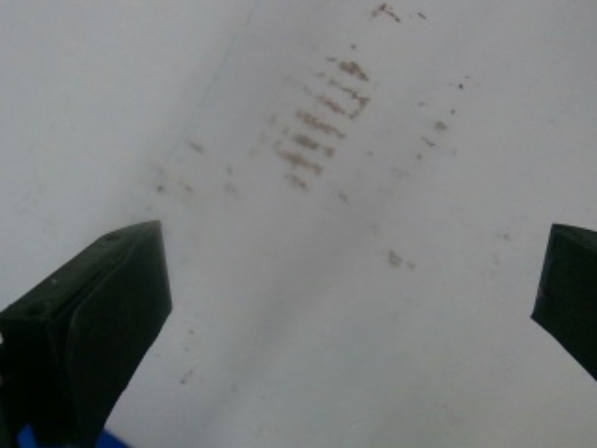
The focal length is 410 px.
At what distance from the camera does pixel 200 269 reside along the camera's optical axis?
23.1 centimetres

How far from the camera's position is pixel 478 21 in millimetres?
202

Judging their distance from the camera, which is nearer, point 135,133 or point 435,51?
point 435,51

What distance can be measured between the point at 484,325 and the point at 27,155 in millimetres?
276

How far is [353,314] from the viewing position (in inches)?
8.80

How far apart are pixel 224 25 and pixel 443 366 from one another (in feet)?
0.725

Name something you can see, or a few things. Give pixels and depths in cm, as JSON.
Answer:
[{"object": "smudges", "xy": [318, 124], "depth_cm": 21.6}]

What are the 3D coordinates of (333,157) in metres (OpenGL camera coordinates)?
(0.019, 0.036, -0.217)

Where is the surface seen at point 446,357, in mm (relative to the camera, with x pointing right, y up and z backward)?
(82, -74, -220)

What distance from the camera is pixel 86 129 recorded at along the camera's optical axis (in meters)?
0.231

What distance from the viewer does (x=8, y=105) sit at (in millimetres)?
235

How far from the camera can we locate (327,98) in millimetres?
214

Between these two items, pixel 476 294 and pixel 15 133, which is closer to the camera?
pixel 476 294

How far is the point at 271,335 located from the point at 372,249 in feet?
0.246

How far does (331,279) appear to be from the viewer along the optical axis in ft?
0.732

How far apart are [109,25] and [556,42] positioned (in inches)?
9.32

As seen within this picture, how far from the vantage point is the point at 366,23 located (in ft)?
0.683
